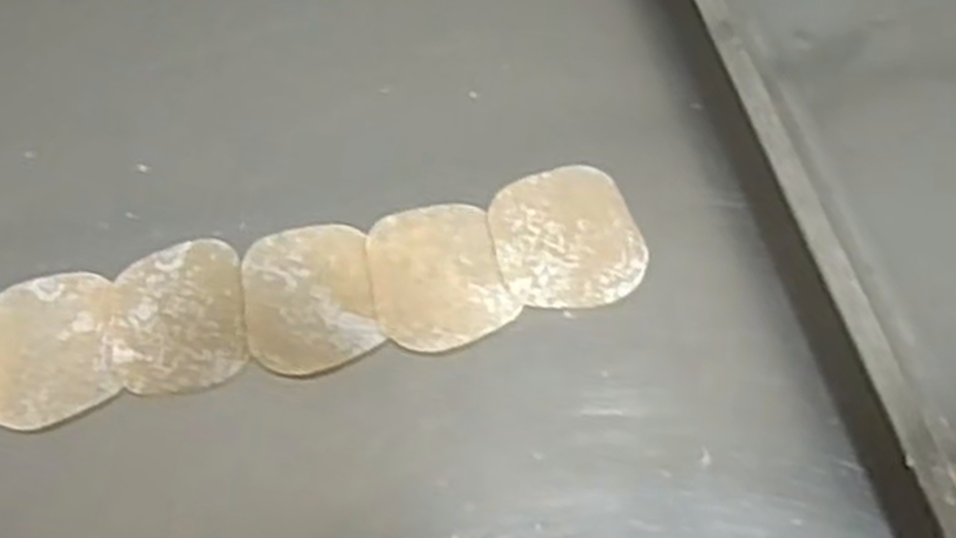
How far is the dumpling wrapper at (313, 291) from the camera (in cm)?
55.3
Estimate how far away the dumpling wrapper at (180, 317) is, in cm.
55.1
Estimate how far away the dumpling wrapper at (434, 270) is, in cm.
55.5
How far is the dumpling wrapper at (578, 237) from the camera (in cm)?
56.2
